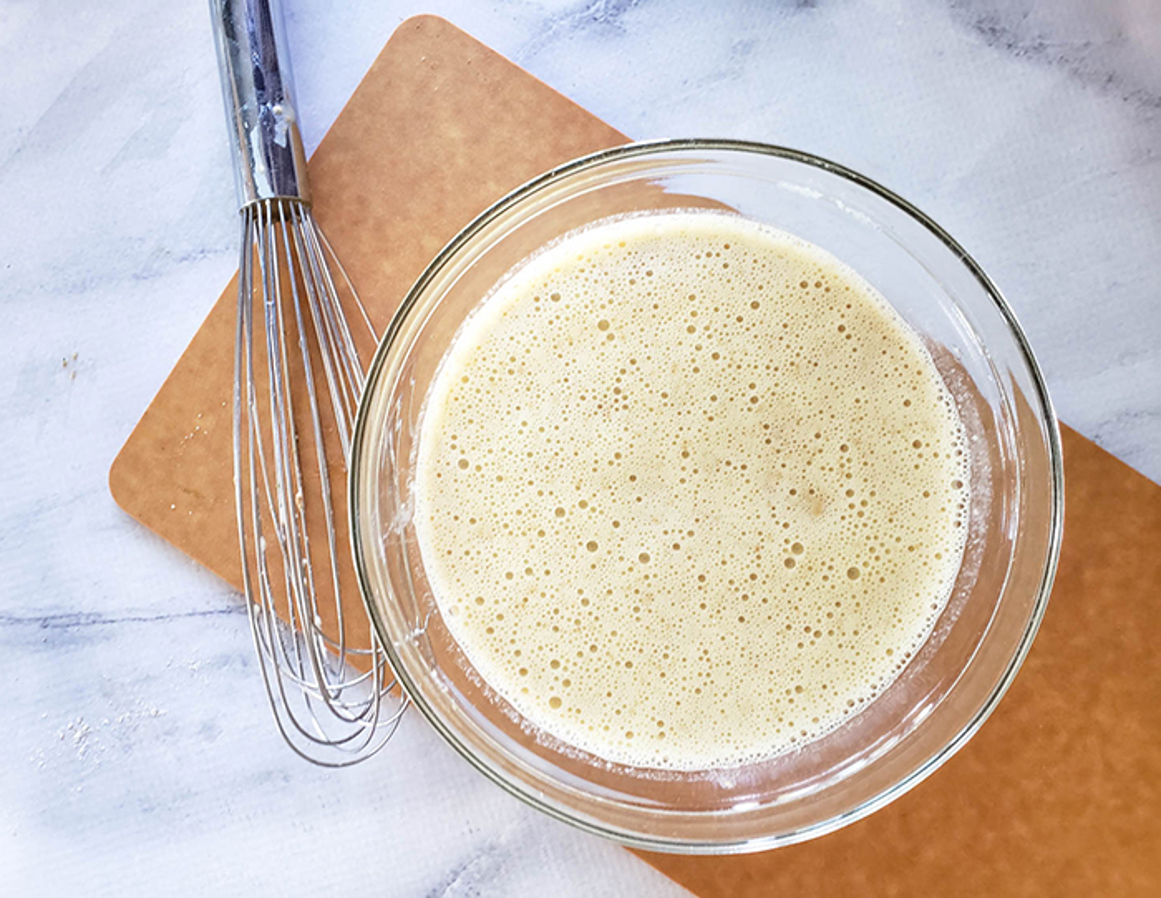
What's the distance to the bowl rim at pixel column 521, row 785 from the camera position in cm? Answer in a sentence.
Measured from the camera, the bowl rim at pixel column 521, row 785 is 44.6 cm away.
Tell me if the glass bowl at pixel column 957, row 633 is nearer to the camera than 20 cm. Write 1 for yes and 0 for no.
0
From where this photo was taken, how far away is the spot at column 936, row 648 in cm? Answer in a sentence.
In camera coordinates, the spot at column 936, row 648 has a depth of 46.2 cm.
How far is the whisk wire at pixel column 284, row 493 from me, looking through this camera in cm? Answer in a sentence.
Seen from the camera, the whisk wire at pixel column 284, row 493 lies at a depth of 48.0 cm.
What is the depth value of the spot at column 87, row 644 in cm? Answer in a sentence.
The camera depth at the spot at column 87, row 644 is 50.5 cm.
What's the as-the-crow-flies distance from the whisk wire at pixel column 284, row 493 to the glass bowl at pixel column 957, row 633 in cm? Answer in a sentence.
The distance of the whisk wire at pixel column 284, row 493 from the glass bowl at pixel column 957, row 633 is about 22.2 cm.
